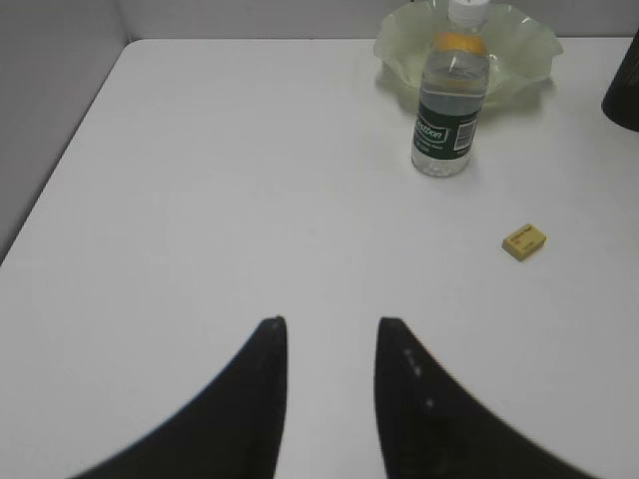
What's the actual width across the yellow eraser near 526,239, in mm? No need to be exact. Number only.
22
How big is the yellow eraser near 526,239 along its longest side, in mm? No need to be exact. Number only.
34
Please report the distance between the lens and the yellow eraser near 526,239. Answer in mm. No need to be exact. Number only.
431
